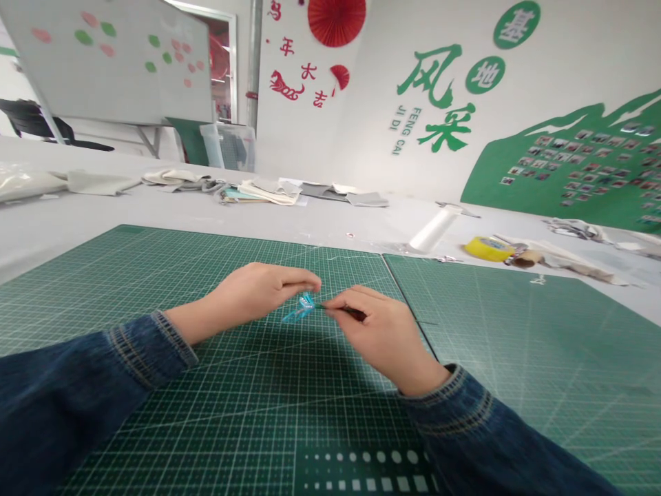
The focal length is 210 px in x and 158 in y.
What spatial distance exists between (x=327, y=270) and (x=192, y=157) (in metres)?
2.519

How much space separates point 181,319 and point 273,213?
53.7 cm

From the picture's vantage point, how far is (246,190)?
748 millimetres

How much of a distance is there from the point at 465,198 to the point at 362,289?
4.483m

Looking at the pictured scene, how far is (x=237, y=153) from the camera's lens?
2279mm

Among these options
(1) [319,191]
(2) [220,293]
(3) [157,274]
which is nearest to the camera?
(2) [220,293]

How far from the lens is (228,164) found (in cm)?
232.0

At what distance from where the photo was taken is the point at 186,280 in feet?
1.119

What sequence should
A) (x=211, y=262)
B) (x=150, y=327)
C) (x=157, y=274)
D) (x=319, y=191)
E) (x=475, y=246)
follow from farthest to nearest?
(x=319, y=191), (x=475, y=246), (x=211, y=262), (x=157, y=274), (x=150, y=327)

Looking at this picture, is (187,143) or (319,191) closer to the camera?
(319,191)

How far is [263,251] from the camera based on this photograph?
46.3 centimetres

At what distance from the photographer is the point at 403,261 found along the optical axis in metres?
0.554

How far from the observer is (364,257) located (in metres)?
0.529

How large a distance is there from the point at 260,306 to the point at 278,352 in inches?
4.16

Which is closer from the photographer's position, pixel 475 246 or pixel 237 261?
pixel 237 261

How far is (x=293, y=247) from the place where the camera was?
500mm

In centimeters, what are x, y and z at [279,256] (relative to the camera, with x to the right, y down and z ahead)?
(-11.3, 2.4, 45.9)

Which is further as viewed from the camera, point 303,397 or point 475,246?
point 475,246

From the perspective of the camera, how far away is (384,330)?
209 mm

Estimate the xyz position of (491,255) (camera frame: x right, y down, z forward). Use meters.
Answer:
(0.489, 0.032, 0.692)

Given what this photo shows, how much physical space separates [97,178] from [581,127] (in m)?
4.789

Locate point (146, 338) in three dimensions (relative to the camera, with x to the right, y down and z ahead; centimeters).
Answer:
(-15.2, 9.8, 16.4)

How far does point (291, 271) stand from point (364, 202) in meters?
0.784
